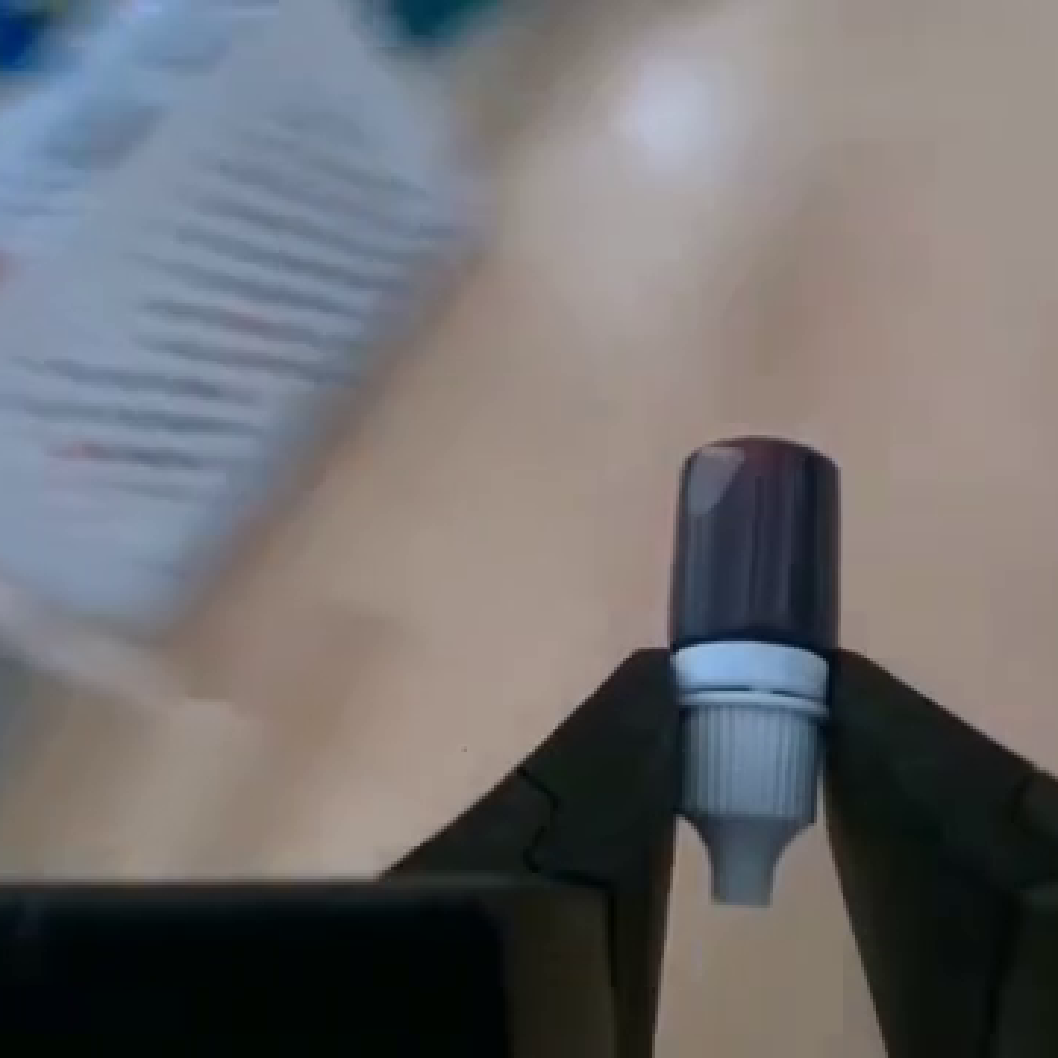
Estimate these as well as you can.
the tiny bottle at pixel (750, 601) max extent (inches): 1.9
gripper opening for the tiny bottle at pixel (750, 601) (inches): 0.6
